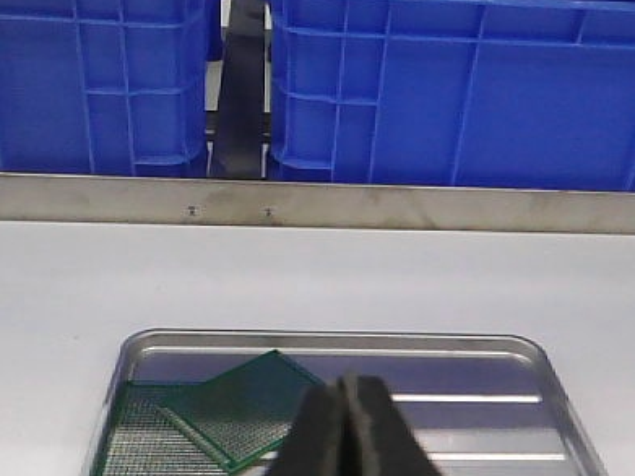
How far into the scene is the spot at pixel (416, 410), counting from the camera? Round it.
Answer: Relative to the camera, the spot at pixel (416, 410) sits at a depth of 0.42m.
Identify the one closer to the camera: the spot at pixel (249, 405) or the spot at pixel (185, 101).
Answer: Of the spot at pixel (249, 405) and the spot at pixel (185, 101), the camera is closer to the spot at pixel (249, 405).
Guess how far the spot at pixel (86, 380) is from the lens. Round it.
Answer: The camera sees the spot at pixel (86, 380) at a depth of 0.43m.
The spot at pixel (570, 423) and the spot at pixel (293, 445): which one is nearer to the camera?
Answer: Out of the spot at pixel (570, 423) and the spot at pixel (293, 445), closest to the camera is the spot at pixel (293, 445).
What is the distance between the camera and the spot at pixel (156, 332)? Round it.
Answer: Along the camera's viewing axis, the spot at pixel (156, 332) is 0.45m out.
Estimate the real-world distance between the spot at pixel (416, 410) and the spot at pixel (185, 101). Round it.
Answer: The distance of the spot at pixel (416, 410) from the spot at pixel (185, 101) is about 0.28m.
